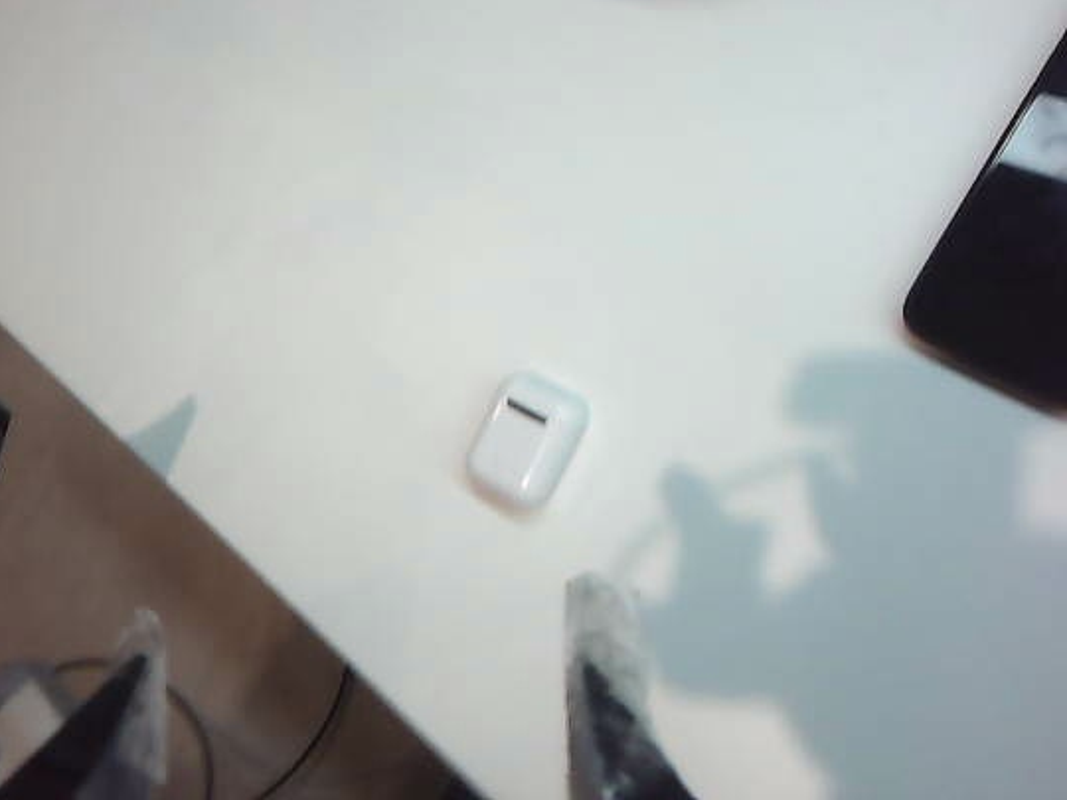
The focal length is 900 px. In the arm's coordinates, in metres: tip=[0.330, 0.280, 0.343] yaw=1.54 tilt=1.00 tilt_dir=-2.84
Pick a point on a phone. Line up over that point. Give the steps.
Phone: pixel (1004, 277)
Spot straight below the gripper: (789, 683)
Gap right in the picture ~ 0.098 m
Gap up in the picture ~ 0.146 m
Picture right, in the arm's axes = (cos(yaw), sin(yaw)) = (cos(1.54), sin(1.54)) = (0.031, 1.000)
Picture up, in the arm's axes = (-sin(yaw), cos(yaw)) = (-1.000, 0.031)
Move = gap right * picture right + gap up * picture up = 0.098 * (0.031, 1.000) + 0.146 * (-1.000, 0.031) = (-0.143, 0.103) m
Target = tip + move = (0.330, 0.280) + (-0.143, 0.103) = (0.187, 0.383) m
Length of the move = sqrt((-0.143)**2 + 0.103**2) = 0.176 m
Already lined up (within 0.02 m)? 0.176 >= 0.02, so no
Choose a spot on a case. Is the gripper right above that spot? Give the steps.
Case: pixel (526, 441)
Spot straight below the gripper: (789, 683)
Gap right in the picture ~ -0.096 m
Gap up in the picture ~ 0.098 m
Picture right, in the arm's axes = (cos(yaw), sin(yaw)) = (cos(1.54), sin(1.54)) = (0.031, 1.000)
Picture up, in the arm's axes = (-sin(yaw), cos(yaw)) = (-1.000, 0.031)
Move = gap right * picture right + gap up * picture up = -0.096 * (0.031, 1.000) + 0.098 * (-1.000, 0.031) = (-0.101, -0.093) m
Target = tip + move = (0.330, 0.280) + (-0.101, -0.093) = (0.229, 0.187) m
Length of the move = sqrt((-0.101)**2 + (-0.093)**2) = 0.137 m
Lined up (within 0.02 m)? 0.137 >= 0.02, so no
